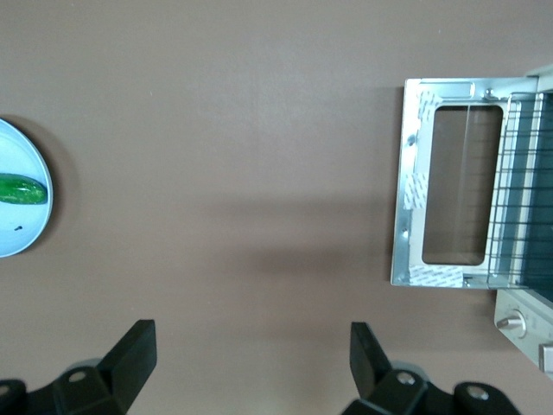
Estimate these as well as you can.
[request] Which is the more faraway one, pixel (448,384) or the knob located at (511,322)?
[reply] pixel (448,384)
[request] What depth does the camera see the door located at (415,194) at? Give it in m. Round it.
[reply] roughly 0.46 m
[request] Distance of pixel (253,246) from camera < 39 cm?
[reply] no
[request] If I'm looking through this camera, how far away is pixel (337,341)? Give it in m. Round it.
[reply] roughly 0.55 m
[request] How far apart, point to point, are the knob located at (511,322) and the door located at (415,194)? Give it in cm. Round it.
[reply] roughly 21 cm
